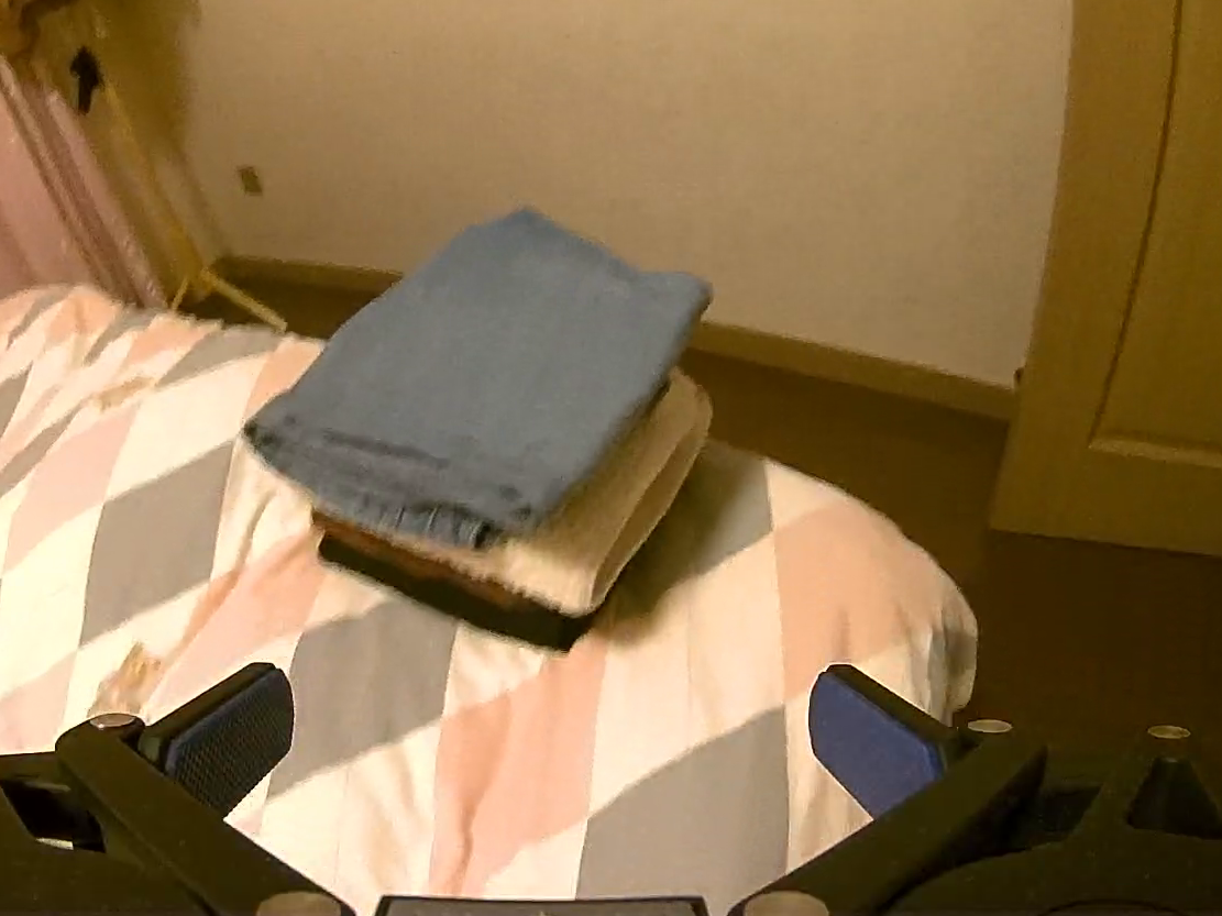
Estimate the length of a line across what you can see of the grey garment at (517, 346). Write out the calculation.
Physical size: about 26.6 cm
Edges: (349, 518), (609, 254)
Apparent size = sqrt((609 - 349)^2 + (518 - 254)^2) = 371 px
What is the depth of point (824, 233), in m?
1.329
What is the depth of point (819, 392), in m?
1.516
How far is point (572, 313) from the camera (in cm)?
55.2
